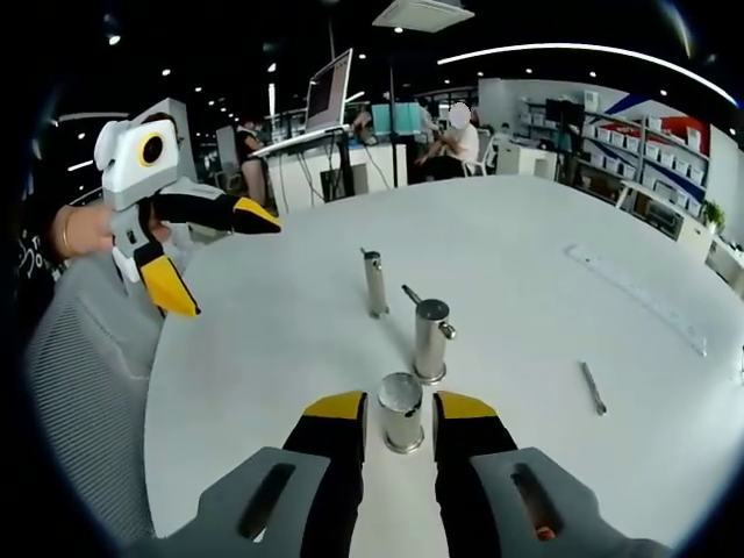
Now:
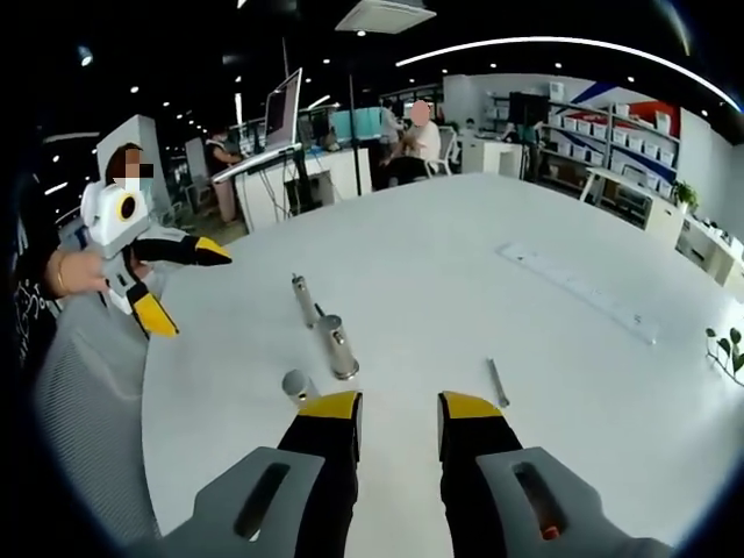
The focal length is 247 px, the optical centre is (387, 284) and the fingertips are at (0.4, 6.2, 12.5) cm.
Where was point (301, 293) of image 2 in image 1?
[374, 273]
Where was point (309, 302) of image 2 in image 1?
[380, 286]
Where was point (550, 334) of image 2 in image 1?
[627, 338]
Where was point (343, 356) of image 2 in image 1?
[435, 355]
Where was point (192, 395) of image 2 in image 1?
[208, 384]
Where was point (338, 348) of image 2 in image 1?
[437, 344]
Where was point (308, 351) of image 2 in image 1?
[373, 346]
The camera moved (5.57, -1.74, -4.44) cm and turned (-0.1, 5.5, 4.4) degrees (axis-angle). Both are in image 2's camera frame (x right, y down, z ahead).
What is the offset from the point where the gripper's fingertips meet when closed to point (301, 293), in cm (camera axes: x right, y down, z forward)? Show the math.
In image 1: (374, 273)
Lens distortion: too large to triangulate
Depth by eye ≈ 23.9 cm
Right of the camera ≈ -8.7 cm
Down from the camera ≈ 0.9 cm
From the fingertips = (right, down, depth) − fingertips = (-8.7, 0.9, 23.9) − (0.4, 6.2, 12.5) = (-9.1, -5.3, 11.4) cm
Between the fingers? no
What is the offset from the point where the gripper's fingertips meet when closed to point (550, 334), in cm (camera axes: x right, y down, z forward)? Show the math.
In image 1: (627, 338)
Lens distortion: too large to triangulate
Depth by eye ≈ 22.9 cm
Right of the camera ≈ 18.2 cm
Down from the camera ≈ 5.6 cm
From the fingertips = (right, down, depth) − fingertips = (18.2, 5.6, 22.9) − (0.4, 6.2, 12.5) = (17.8, -0.6, 10.4) cm
Between the fingers? no
